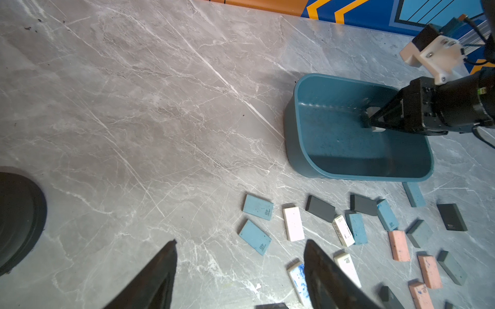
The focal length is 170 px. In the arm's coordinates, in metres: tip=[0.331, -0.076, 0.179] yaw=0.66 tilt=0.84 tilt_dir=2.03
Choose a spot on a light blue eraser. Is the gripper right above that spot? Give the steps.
Light blue eraser: at (385, 214)
Where the gripper would land: (217, 231)
Error right in the picture ≈ 0.289 m
Error up in the picture ≈ 0.024 m
Picture right, in the arm's axes = (cos(yaw), sin(yaw)) = (cos(0.66), sin(0.66)) = (0.790, 0.613)
Picture up, in the arm's axes = (-sin(yaw), cos(yaw)) = (-0.613, 0.790)
Move = error right × picture right + error up × picture up = 0.289 × (0.790, 0.613) + 0.024 × (-0.613, 0.790) = (0.214, 0.196) m
Target = tip + move = (0.331, -0.076) + (0.214, 0.196) = (0.545, 0.120) m
Distance to move = √(0.214² + 0.196²) = 0.290 m
Lined up (within 0.02 m)? 0.290 ≥ 0.02, so no
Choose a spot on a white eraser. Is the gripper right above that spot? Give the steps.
White eraser: at (291, 213)
Where the gripper would land: (217, 231)
Error right in the picture ≈ 0.112 m
Error up in the picture ≈ 0.023 m
Picture right, in the arm's axes = (cos(yaw), sin(yaw)) = (cos(0.66), sin(0.66)) = (0.790, 0.613)
Picture up, in the arm's axes = (-sin(yaw), cos(yaw)) = (-0.613, 0.790)
Move = error right × picture right + error up × picture up = 0.112 × (0.790, 0.613) + 0.023 × (-0.613, 0.790) = (0.074, 0.087) m
Target = tip + move = (0.331, -0.076) + (0.074, 0.087) = (0.405, 0.011) m
Distance to move = √(0.074² + 0.087²) = 0.114 m
Lined up (within 0.02 m)? 0.114 ≥ 0.02, so no
